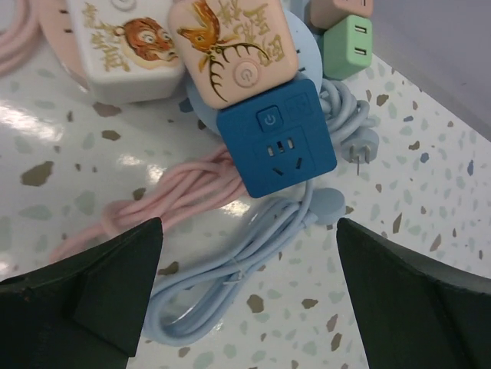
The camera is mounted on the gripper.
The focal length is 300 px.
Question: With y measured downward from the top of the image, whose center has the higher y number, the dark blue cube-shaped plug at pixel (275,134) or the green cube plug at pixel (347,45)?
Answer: the dark blue cube-shaped plug

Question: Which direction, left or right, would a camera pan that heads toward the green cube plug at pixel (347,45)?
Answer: right

